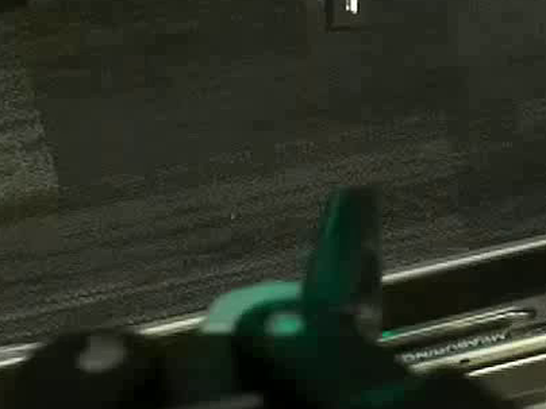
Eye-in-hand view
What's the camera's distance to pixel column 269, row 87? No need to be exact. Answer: ~135 cm.
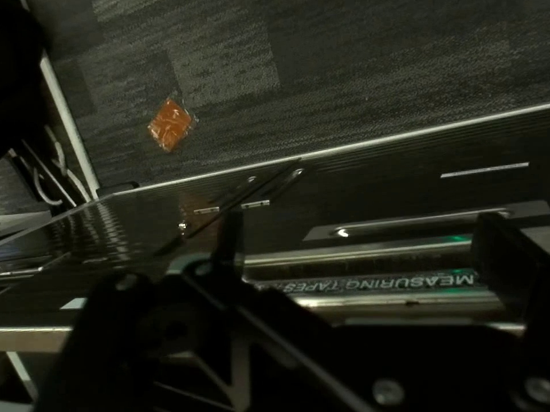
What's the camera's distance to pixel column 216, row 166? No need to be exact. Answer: ~129 cm.
